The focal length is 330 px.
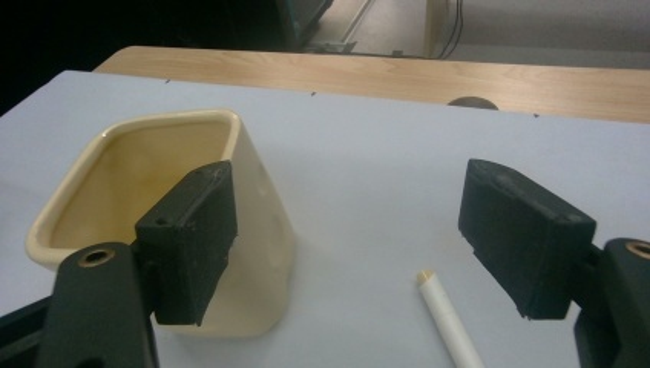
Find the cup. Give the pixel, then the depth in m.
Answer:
(146, 190), 0.193 m

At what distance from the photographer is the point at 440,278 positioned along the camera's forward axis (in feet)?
0.67

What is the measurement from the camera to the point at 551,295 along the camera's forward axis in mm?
73

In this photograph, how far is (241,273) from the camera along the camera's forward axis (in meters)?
0.15

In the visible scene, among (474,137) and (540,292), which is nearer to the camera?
(540,292)

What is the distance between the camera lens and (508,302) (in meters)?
0.19

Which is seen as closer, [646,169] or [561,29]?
[646,169]

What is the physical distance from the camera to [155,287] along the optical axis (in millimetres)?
70

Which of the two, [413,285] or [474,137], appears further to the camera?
[474,137]

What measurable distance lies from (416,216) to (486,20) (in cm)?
177.3

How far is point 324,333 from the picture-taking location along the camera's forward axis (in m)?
0.20

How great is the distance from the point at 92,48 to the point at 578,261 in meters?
1.28

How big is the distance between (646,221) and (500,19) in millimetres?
1766

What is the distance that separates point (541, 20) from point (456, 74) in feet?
5.32

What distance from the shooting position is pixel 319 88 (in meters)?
0.38

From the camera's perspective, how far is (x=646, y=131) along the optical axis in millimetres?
244

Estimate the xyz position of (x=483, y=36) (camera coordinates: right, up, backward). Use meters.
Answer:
(0.742, 0.689, -1.544)

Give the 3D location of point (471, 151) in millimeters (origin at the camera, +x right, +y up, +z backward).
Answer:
(115, 26, -261)
